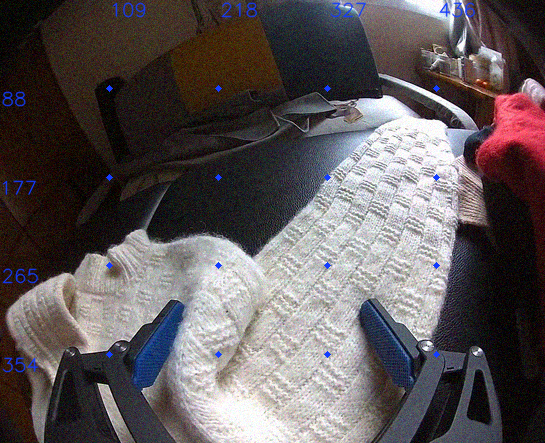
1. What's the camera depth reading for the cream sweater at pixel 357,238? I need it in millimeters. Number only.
139
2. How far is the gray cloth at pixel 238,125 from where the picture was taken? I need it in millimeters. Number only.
566
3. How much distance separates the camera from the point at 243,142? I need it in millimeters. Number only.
500
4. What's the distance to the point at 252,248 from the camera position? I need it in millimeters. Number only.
170
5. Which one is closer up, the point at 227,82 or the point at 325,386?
point at 325,386
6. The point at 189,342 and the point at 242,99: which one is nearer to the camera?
point at 189,342
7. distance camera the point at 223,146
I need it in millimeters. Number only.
520
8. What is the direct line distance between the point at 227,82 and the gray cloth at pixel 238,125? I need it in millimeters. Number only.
234
